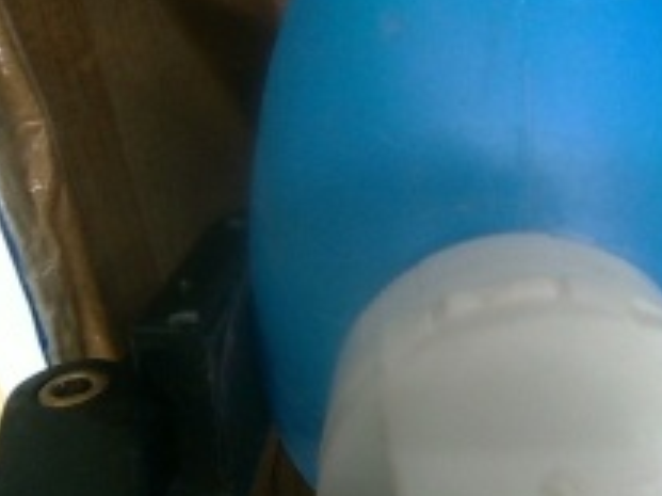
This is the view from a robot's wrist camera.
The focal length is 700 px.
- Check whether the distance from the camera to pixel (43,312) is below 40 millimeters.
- no
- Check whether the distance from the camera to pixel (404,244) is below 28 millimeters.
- no
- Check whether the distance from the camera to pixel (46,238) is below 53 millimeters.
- no
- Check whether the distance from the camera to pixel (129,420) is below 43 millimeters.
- no
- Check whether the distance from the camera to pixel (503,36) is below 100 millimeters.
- yes
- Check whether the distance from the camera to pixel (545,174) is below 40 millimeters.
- no
